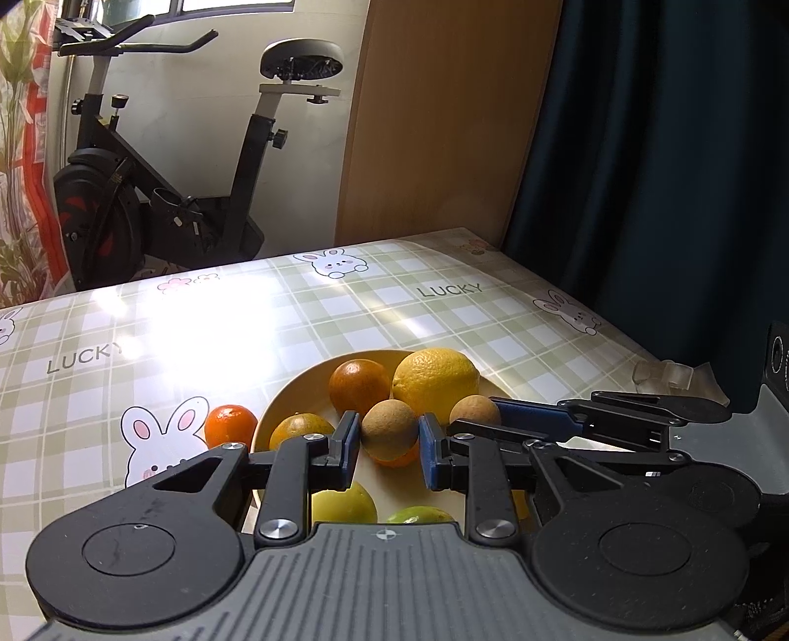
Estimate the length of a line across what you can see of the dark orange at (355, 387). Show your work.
Physical span ≈ 4.4 cm
Opposite edges: (332, 404), (384, 367)
Span in the image = √((384 − 332)² + (404 − 367)²) = 64 px
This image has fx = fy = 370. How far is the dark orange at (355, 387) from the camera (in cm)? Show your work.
Distance = focal length × physical span / span in the image = 370 × 4.4 / 64 = 25.4 cm
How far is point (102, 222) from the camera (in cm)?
81.9
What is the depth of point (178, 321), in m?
0.32
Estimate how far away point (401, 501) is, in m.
0.21
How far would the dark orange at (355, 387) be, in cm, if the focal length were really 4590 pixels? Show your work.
Distance = focal length × physical span / span in the image = 4590 × 4.4 / 64 = 315.6 cm
